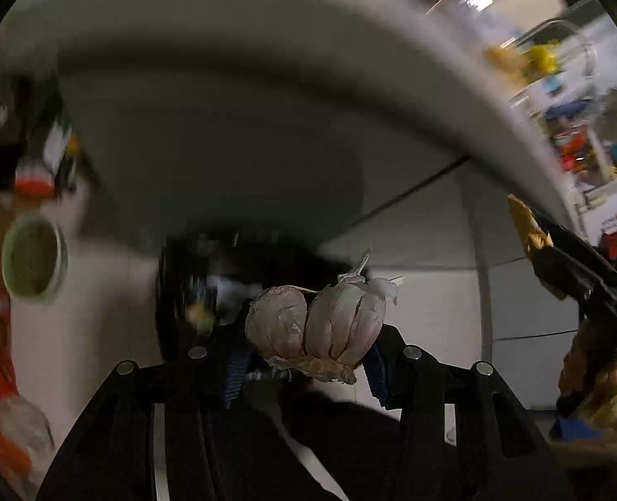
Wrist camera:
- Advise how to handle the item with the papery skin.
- Grip it gently but securely so that the papery skin doesn't tear and the cloves don't break apart.
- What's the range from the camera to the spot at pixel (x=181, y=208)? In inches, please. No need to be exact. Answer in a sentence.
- The camera is 12 in from the spot at pixel (x=181, y=208).
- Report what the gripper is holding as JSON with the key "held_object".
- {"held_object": "garlic bulb"}
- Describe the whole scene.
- A black gripper is seen from above in a dim, cluttered room, with a pale, curved counter edge crossing the top of the view. Below are a light tiled floor, a dark container and a green-rimmed round container off to the left. Various colourful items sit on the counter at the upper right.
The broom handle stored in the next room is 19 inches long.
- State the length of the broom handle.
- The broom handle is 19 inches long.
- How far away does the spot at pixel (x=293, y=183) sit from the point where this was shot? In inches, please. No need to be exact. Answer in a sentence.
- The camera is 11 in from the spot at pixel (x=293, y=183).
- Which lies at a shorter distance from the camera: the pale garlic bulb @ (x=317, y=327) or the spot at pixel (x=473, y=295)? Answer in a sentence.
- The nearer one is the pale garlic bulb @ (x=317, y=327).
